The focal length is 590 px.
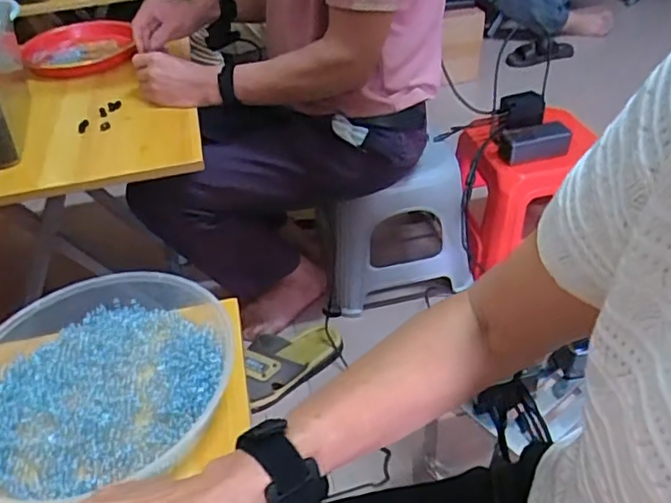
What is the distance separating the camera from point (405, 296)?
1230 millimetres

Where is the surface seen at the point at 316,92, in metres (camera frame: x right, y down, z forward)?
(-0.028, -0.236, 0.868)

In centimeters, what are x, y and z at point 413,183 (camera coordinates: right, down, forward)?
(14.3, -12.4, 106.9)

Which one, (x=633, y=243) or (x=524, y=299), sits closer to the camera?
(x=633, y=243)

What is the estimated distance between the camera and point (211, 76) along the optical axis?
34.81 inches

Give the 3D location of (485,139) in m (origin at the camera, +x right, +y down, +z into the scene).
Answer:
(0.307, -0.229, 1.196)

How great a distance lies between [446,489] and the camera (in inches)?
19.37

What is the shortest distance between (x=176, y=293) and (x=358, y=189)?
0.52 metres

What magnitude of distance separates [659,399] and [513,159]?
92.4 cm

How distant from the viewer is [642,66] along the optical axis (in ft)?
6.90

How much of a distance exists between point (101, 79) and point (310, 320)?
0.59 meters

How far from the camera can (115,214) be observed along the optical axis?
1.20 meters

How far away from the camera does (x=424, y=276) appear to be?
1204 mm

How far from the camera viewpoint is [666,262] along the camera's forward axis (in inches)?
9.31

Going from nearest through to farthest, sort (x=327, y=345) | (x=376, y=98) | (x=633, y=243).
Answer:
(x=633, y=243), (x=376, y=98), (x=327, y=345)

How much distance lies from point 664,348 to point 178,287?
43.2cm

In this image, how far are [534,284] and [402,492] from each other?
0.23 meters

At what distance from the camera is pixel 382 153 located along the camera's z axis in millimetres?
951

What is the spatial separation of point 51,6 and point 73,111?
0.57 metres

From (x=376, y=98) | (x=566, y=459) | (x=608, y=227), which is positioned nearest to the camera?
(x=608, y=227)

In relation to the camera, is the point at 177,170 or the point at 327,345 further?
the point at 327,345

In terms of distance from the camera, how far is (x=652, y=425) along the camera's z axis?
239 millimetres
